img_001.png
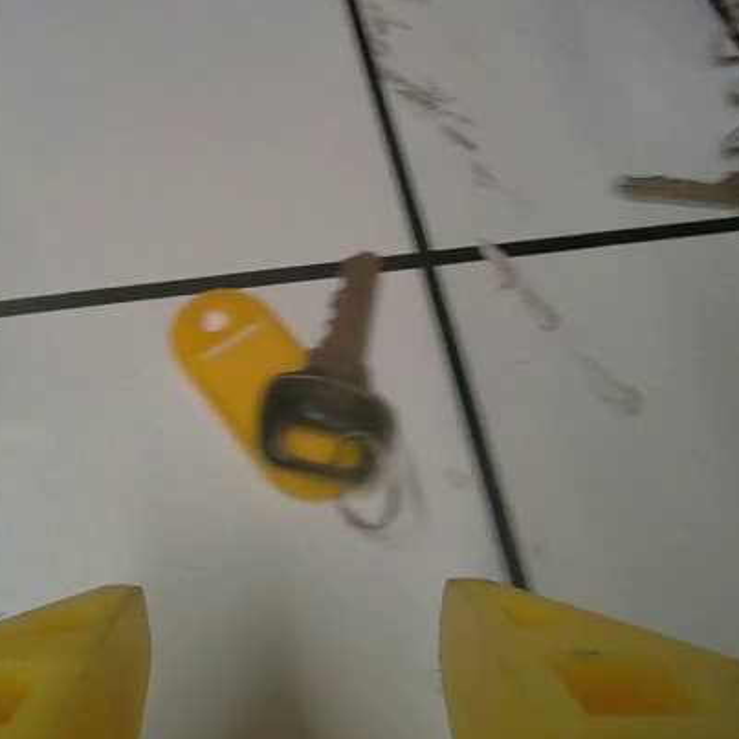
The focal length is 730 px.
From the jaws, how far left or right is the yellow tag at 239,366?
Left by 1.0 cm
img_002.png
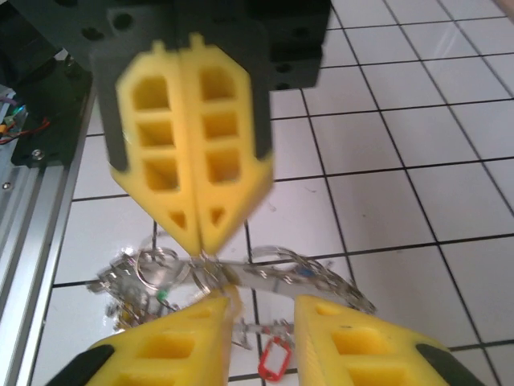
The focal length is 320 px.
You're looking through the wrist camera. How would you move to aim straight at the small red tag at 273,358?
Right by 1.2 cm and down by 18.0 cm
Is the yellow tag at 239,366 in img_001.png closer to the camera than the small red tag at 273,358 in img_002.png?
Yes
